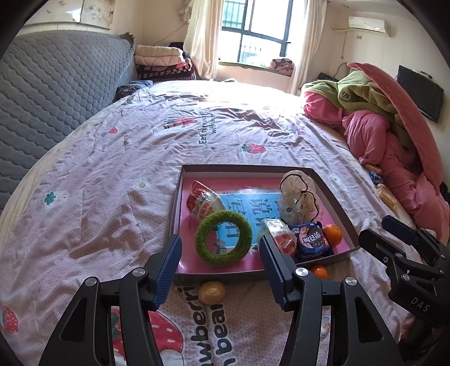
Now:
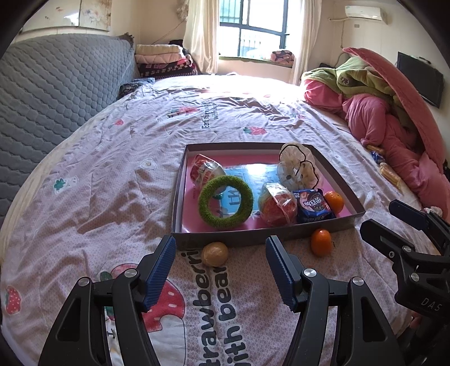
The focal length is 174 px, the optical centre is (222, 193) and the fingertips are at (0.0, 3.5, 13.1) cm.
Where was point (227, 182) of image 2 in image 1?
[226, 218]
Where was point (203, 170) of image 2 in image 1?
[200, 202]
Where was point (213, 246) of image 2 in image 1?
[210, 287]
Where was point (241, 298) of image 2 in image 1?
[237, 333]
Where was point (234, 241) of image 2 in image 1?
[231, 280]
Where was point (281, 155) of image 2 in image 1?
[283, 185]
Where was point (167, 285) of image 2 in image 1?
[165, 322]
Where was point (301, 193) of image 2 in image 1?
[300, 228]
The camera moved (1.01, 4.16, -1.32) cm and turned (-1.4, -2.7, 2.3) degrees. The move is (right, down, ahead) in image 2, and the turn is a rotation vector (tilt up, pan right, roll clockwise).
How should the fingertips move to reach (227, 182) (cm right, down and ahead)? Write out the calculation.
In image 1: (226, 218)
Lens distortion: small
With the camera's turn undone = (226, 218) rotated by (1.4, 2.7, -2.3) degrees = (235, 213)
Disparity in y = 213 - 182 = 31 px
Pixels from centre = 213 - 193 = 20 px
Depth = (focal length * move down - pixels from centre * move ahead) / disparity = (174 * 4.16 - 20 * (-1.32)) / 31 = (723.84 - (-26.4)) / 31 = 750.24 / 31 = 24.2 cm
Right of the camera = (x - centre x) * depth / focal length = (227 - 222) * 24.2 / 174 = 0.7 cm
Down from the camera = (y - centre y) * depth / focal length = (182 - 193) * 24.2 / 174 = -1.5 cm
Offset = (right, down, depth) - fingertips = (0.7, -1.5, 24.2) - (0.0, 3.5, 13.1) = (0.7, -5.0, 11.1) cm
Between the fingers? no
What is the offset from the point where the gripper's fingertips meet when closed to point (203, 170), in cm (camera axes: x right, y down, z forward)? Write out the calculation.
In image 1: (200, 202)
Lens distortion: small
With the camera's turn undone = (200, 202) rotated by (1.4, 2.7, -2.3) degrees = (209, 198)
Disparity in y = 198 - 170 = 28 px
Pixels from centre = 198 - 193 = 5 px
Depth = (focal length * move down - pixels from centre * move ahead) / disparity = (174 * 4.16 - 5 * (-1.32)) / 28 = (723.84 - (-6.6)) / 28 = 730.44 / 28 = 26.1 cm
Right of the camera = (x - centre x) * depth / focal length = (203 - 222) * 26.1 / 174 = -2.9 cm
Down from the camera = (y - centre y) * depth / focal length = (170 - 193) * 26.1 / 174 = -3.5 cm
Offset = (right, down, depth) - fingertips = (-2.9, -3.5, 26.1) - (0.0, 3.5, 13.1) = (-2.9, -7.0, 13.0) cm
Between the fingers? no
